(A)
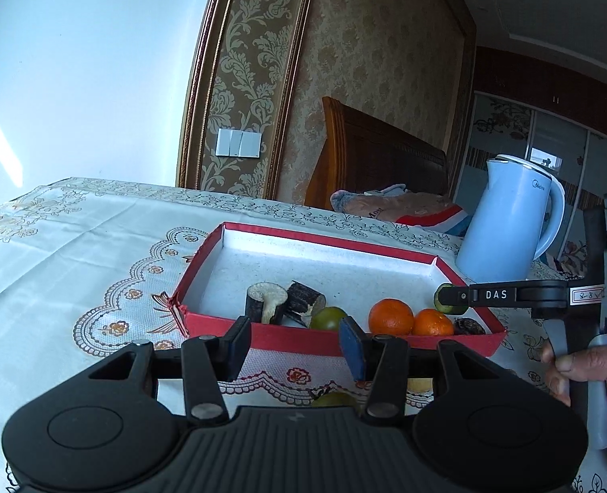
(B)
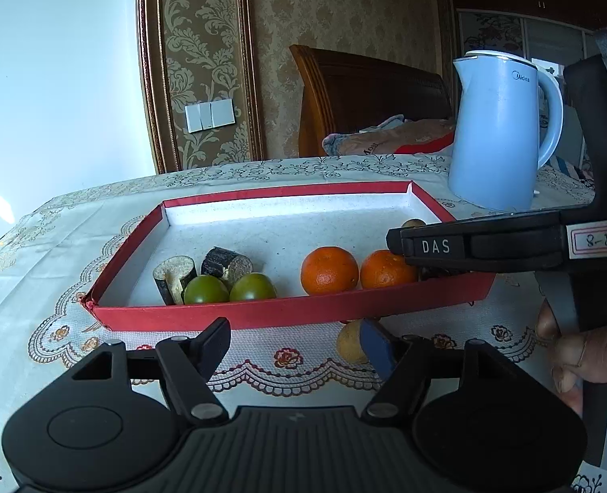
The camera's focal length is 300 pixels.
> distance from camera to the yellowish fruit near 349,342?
It's 6.6 in away.
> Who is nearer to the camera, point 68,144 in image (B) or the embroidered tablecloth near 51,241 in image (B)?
The embroidered tablecloth near 51,241 in image (B) sits closer.
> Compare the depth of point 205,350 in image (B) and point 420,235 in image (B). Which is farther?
My answer is point 420,235 in image (B).
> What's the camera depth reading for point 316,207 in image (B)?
Roughly 14.2 in from the viewpoint.
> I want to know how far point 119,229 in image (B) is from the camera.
Close to 14.4 in.
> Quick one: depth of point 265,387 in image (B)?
It's roughly 6.5 in from the lens.
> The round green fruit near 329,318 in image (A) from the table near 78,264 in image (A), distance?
It's about 11.0 in.
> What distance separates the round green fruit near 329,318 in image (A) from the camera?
It's about 9.4 in away.
